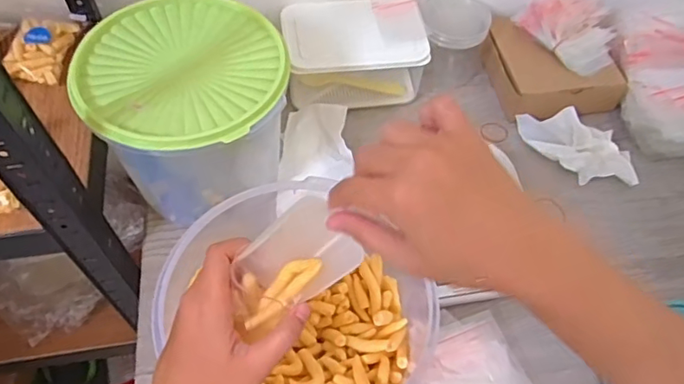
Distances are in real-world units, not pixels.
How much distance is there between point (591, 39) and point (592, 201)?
0.231 meters

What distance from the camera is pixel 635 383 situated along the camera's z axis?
284 millimetres

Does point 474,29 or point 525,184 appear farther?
point 474,29

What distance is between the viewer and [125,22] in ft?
1.864

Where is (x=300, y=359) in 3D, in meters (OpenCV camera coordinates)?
(-0.034, 0.137, 0.436)

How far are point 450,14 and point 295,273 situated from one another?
0.560 metres

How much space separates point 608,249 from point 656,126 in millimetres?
189

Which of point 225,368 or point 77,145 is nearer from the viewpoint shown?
point 225,368

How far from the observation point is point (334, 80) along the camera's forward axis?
0.771m

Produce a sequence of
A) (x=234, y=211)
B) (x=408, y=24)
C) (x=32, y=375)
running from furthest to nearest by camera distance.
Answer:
(x=32, y=375), (x=408, y=24), (x=234, y=211)

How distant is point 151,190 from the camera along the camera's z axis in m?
0.618

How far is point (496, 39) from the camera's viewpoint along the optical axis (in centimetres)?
77.0

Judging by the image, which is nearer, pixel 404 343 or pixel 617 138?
pixel 404 343

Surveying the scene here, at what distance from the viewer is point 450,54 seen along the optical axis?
82.5cm

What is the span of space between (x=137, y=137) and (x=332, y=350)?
0.253m

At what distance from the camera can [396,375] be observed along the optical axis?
16.96 inches

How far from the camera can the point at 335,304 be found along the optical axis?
47.2 centimetres

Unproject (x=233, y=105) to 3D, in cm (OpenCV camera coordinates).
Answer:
(-10.3, -8.2, 50.8)

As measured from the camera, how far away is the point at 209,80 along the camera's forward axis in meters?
0.530

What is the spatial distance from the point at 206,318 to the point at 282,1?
19.92 inches

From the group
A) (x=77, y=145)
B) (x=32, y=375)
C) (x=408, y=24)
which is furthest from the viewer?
(x=32, y=375)

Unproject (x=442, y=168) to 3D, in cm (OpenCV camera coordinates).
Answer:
(5.0, -1.2, 26.5)

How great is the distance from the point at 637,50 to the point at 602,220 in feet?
0.824
